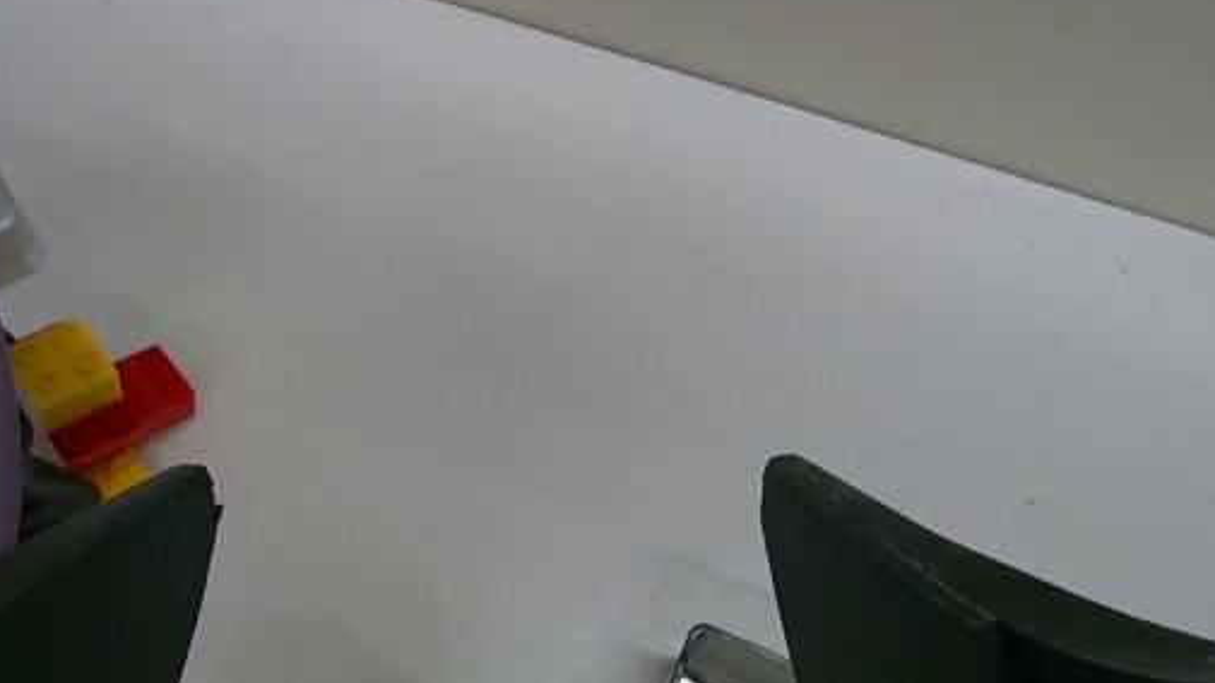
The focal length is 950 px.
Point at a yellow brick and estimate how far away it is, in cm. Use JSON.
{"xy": [68, 376], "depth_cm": 35.7}
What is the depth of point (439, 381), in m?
0.438
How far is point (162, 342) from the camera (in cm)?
44.8
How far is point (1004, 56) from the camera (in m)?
0.427
